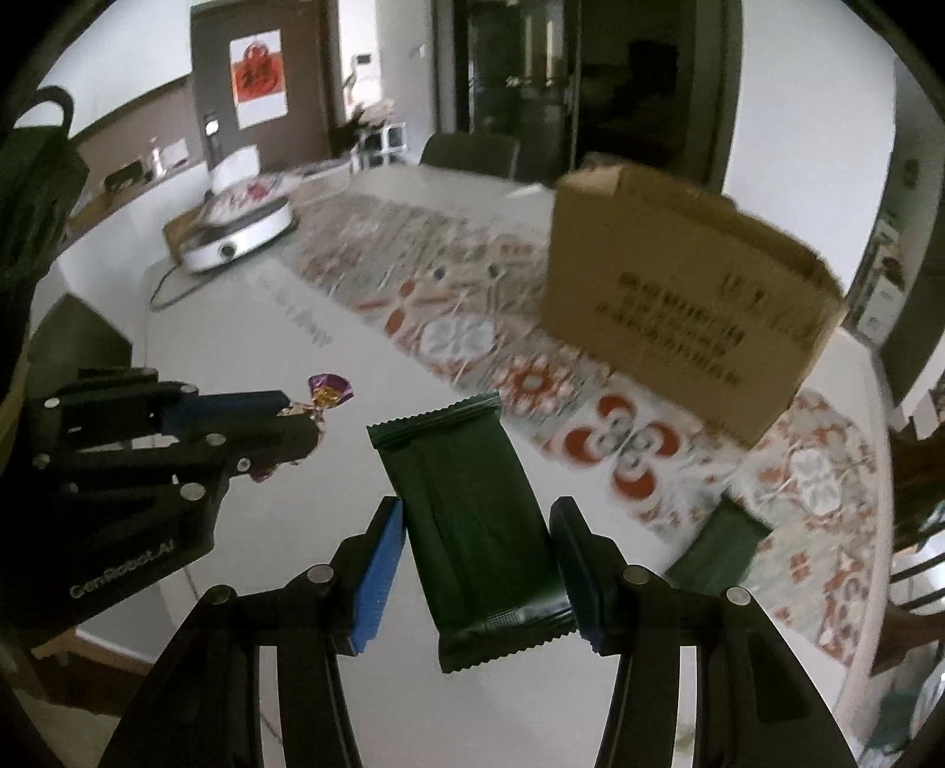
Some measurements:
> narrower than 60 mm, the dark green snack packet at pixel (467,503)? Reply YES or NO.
YES
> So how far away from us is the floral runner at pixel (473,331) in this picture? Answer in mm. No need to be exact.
348 mm
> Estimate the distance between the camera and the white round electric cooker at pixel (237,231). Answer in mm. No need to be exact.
479 mm
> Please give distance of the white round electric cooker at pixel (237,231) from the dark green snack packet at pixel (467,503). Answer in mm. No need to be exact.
651 mm
